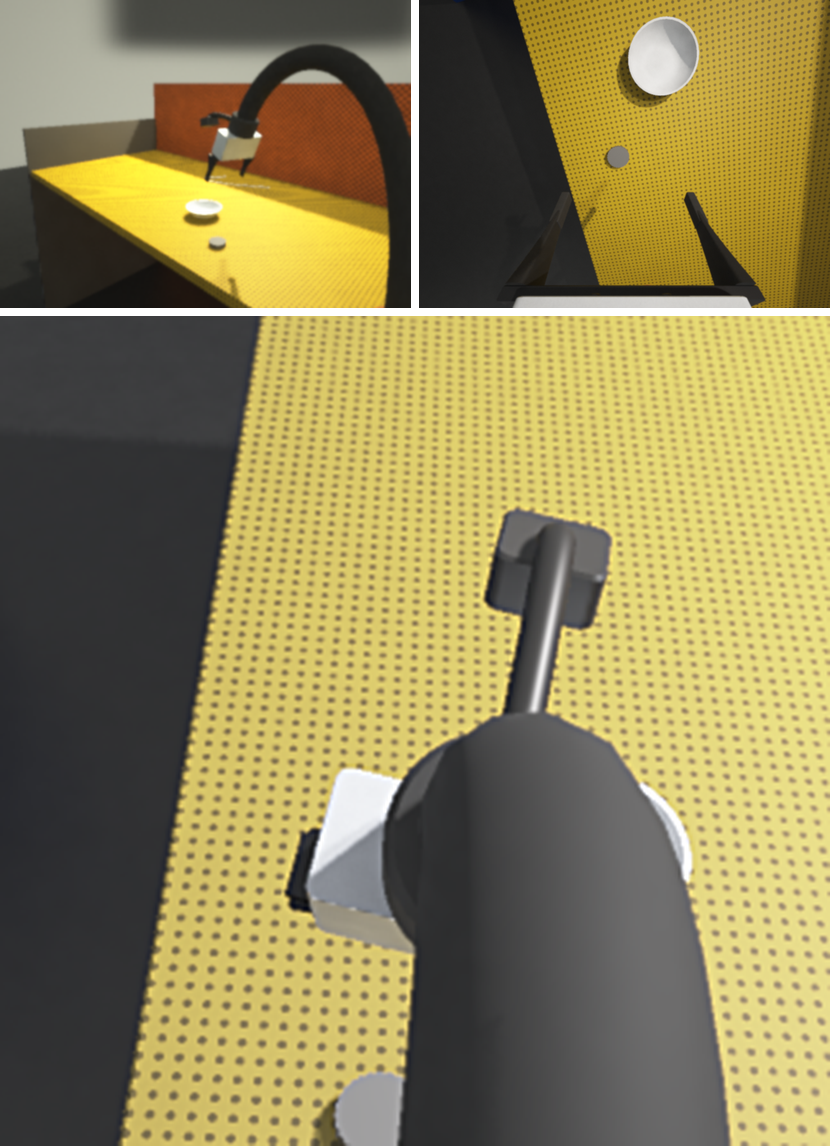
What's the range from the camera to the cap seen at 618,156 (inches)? 11.9 inches
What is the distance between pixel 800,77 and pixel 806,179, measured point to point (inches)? 8.2 inches
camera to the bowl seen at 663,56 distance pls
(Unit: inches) 10.3 inches
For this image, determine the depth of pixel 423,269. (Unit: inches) 60.8 inches
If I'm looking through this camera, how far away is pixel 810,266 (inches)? 14.1 inches
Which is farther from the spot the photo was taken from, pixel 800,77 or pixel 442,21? pixel 442,21
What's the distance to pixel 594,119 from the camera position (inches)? 11.7 inches
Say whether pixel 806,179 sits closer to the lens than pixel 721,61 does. no
